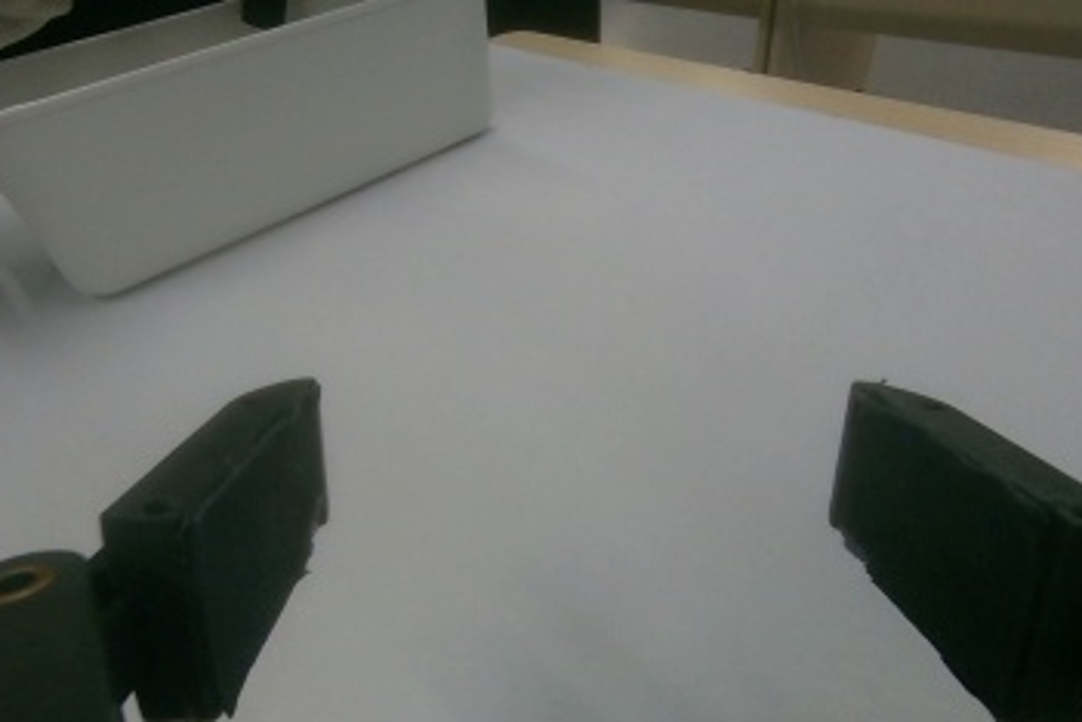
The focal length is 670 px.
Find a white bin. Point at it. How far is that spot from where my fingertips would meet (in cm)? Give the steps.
Where the fingertips would meet: at (569, 408), depth ≈ 11.2 cm
White bin: at (248, 128), depth ≈ 33.5 cm
Forward = object depth - fingertip depth = 33.5 - 11.2 = 22.3 cm
Right of the fingertips ≈ -14.4 cm
Down from the fingertips ≈ -12.8 cm
Distance = √(forward² + right² + down²) = √(22.3² + (-14.4)² + (-12.8)²) = 29.5 cm
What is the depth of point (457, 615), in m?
0.19
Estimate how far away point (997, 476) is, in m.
0.07
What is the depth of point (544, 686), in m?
0.17
